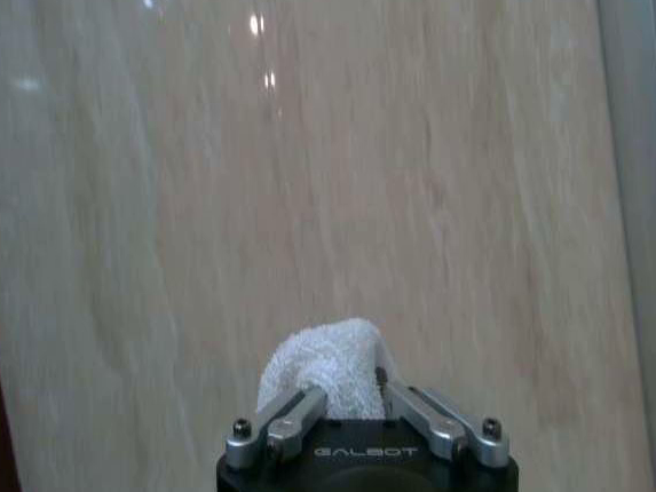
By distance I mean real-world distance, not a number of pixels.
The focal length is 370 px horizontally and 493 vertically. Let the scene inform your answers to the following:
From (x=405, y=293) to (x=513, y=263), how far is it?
7.8 cm

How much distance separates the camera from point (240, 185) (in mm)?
268

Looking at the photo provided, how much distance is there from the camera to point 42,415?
0.901 feet

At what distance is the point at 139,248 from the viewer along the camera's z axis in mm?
271

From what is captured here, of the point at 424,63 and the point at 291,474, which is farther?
the point at 424,63

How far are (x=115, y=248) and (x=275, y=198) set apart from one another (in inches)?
4.72

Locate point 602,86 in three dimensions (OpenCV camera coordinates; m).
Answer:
(0.194, -0.084, 0.259)

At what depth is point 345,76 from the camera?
10.43 inches

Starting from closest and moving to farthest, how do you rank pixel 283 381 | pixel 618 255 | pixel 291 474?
pixel 291 474 → pixel 283 381 → pixel 618 255

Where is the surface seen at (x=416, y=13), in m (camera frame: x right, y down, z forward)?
(0.062, -0.123, 0.263)

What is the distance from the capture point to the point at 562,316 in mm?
262

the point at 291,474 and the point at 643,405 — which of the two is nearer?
the point at 291,474

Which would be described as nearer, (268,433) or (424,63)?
(268,433)

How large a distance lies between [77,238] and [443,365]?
27.4 cm

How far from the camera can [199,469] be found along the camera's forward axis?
0.894 ft

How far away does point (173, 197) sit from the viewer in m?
0.270

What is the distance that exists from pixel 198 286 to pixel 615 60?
1.038 feet

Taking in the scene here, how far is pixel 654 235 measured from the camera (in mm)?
245

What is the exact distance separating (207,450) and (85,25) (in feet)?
0.806

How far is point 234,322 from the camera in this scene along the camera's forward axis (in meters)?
0.270

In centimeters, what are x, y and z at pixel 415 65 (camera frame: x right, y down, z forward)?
(6.1, -9.5, 26.3)

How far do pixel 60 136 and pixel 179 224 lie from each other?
9.8cm

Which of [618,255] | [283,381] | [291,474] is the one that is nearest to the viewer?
[291,474]
